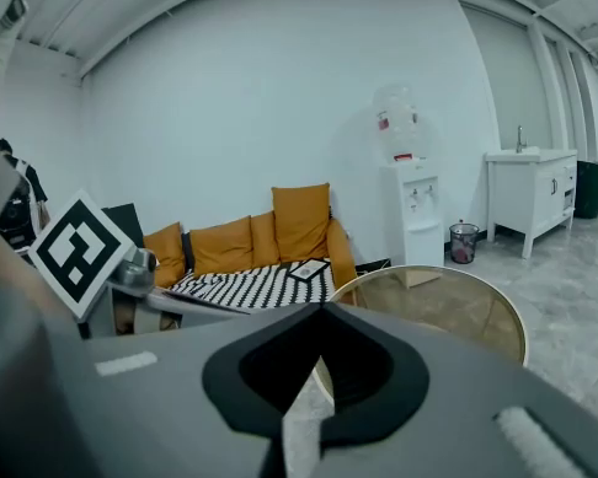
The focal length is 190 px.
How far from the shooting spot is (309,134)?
110.0 centimetres

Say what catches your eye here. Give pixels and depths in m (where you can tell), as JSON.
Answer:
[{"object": "small bin", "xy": [463, 242], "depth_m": 1.063}, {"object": "white cabinet", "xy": [529, 202]}, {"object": "water dispenser", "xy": [404, 195]}]

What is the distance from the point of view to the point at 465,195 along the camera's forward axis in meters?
1.097

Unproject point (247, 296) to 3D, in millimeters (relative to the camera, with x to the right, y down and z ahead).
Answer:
(-250, 284, 902)

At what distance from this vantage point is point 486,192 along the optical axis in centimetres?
105.8

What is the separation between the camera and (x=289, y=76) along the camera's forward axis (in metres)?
0.974

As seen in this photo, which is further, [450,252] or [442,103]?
[450,252]

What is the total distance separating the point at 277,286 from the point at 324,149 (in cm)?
89.5

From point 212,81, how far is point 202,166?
0.644 metres

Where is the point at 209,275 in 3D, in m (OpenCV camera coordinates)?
(-0.571, 0.244, 1.159)

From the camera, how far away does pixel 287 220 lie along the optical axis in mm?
1160

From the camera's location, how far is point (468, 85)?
2.563 feet

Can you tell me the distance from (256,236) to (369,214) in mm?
790

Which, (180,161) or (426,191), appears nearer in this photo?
(426,191)

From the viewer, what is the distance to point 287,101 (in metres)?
1.037

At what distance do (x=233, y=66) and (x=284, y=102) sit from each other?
0.508 m

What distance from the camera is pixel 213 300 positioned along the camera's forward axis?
93.3 centimetres

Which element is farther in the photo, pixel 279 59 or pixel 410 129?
pixel 279 59
